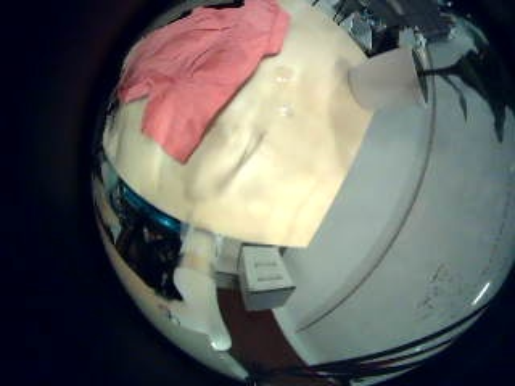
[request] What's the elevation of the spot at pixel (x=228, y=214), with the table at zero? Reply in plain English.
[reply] It's 0 millimeters up.
